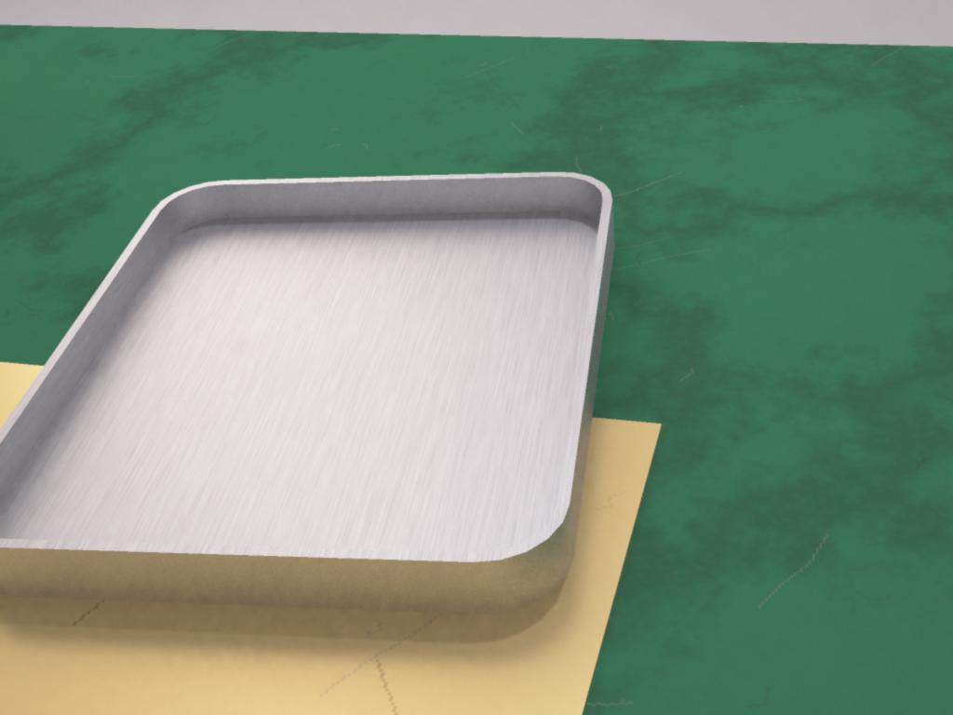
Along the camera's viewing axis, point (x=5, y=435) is 28 cm out.
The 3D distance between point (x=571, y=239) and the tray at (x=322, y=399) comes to 9 cm.
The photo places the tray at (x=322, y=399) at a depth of 30 cm.
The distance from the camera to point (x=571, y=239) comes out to 35 cm.
